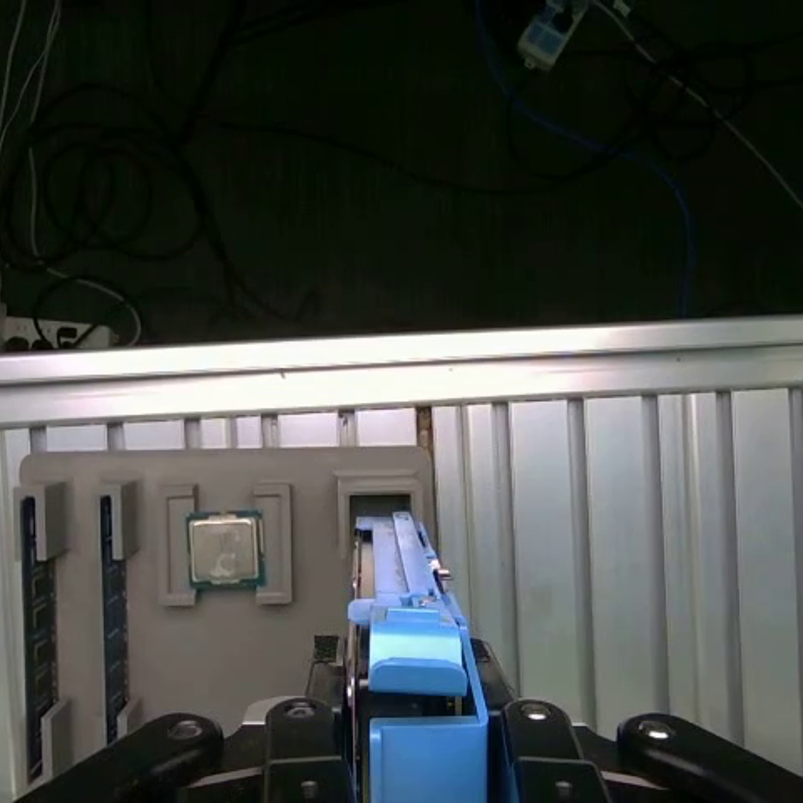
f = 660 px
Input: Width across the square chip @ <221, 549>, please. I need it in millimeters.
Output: 36 millimeters
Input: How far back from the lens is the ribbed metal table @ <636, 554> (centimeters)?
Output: 35.1 centimeters
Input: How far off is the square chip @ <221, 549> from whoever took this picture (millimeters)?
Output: 322 millimeters
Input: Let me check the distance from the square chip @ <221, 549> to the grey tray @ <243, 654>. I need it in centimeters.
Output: 5.7 centimeters
